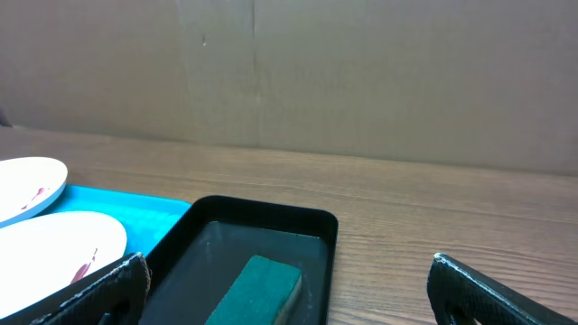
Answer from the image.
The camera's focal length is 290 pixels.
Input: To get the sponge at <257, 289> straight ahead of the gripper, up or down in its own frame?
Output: down
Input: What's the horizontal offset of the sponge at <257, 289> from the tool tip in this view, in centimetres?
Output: left 2.7 cm
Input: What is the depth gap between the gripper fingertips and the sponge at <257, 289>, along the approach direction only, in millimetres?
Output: 126 mm
